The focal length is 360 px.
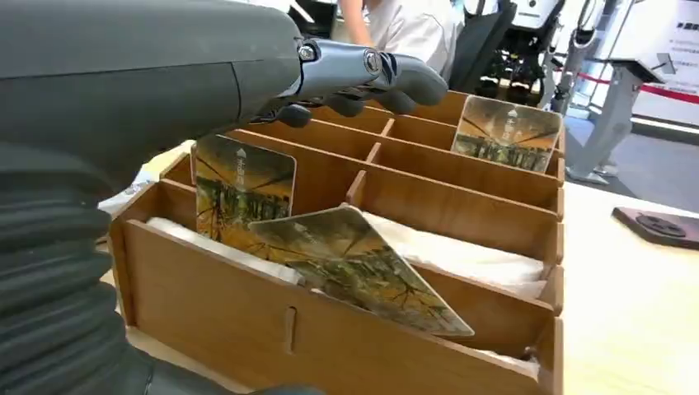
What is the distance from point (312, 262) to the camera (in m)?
0.13

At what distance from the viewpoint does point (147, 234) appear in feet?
0.53

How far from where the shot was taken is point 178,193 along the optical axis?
0.596 ft

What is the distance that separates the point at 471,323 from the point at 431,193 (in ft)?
0.21

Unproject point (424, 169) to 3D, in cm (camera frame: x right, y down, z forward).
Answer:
(4.3, -1.7, 19.9)

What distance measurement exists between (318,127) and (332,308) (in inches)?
4.50

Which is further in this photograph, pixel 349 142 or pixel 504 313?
pixel 349 142

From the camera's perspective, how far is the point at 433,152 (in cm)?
19.5

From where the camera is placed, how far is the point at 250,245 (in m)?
0.17

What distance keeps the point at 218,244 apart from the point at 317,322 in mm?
66

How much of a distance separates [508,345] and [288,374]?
95mm

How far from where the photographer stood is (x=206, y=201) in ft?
0.57

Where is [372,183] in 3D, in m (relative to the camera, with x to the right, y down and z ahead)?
(0.013, -0.009, 0.189)

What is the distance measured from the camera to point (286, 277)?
0.504 ft

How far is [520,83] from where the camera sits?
1.85 meters

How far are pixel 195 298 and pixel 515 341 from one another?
0.460ft

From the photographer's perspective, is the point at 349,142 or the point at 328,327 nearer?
the point at 328,327

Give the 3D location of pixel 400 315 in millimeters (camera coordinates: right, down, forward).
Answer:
(20, 45, 139)

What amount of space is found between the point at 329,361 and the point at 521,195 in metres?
0.13

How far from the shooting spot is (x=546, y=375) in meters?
0.12
